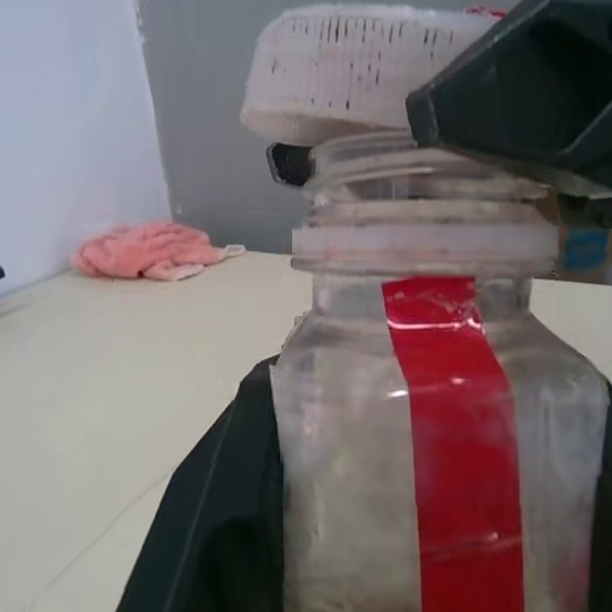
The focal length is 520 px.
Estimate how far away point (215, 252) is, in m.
0.707
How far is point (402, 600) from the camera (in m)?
0.062
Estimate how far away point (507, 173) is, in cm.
6.4
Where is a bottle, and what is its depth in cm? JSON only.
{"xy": [434, 433], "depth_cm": 5.9}
